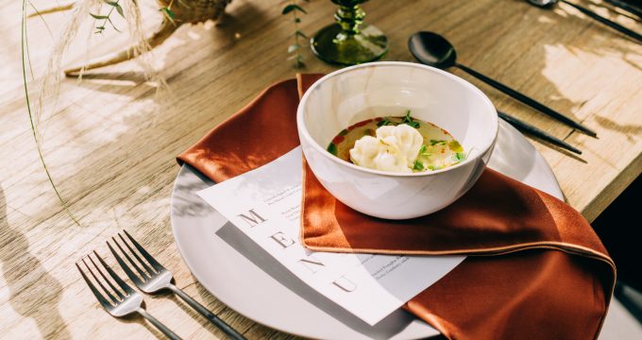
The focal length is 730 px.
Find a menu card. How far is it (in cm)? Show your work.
Position in the image: (319, 271)
Opposite edges: (215, 184), (410, 297)
Size in the image = √((410 − 215)² + (297 − 184)²) = 225 px
Actual size ≈ 15.3 cm
Distance from the camera = focal length × actual size / size in the image = 730 × 15.3 / 225 = 49.6 cm
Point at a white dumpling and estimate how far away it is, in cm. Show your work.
Position in the image: (379, 154)
Opposite edges: (351, 148), (406, 161)
Size in the image = √((406 − 351)² + (161 − 148)²) = 57 px
Actual size ≈ 3.9 cm
Distance from the camera = focal length × actual size / size in the image = 730 × 3.9 / 57 = 49.9 cm
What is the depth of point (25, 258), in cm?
55.0
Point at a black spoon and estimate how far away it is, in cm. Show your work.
Position in the image: (447, 58)
Opposite edges: (410, 37), (595, 135)
Size in the image = √((595 − 410)² + (135 − 37)²) = 209 px
Actual size ≈ 20.4 cm
Distance from the camera = focal length × actual size / size in the image = 730 × 20.4 / 209 = 71.3 cm
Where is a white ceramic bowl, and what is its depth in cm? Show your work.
Position in the image: (385, 101)
Opposite edges: (298, 127), (495, 139)
Size in the image = √((495 − 298)² + (139 − 127)²) = 197 px
Actual size ≈ 14.7 cm
Distance from the camera = focal length × actual size / size in the image = 730 × 14.7 / 197 = 54.5 cm
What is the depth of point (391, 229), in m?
0.51
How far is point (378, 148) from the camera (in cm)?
50.3
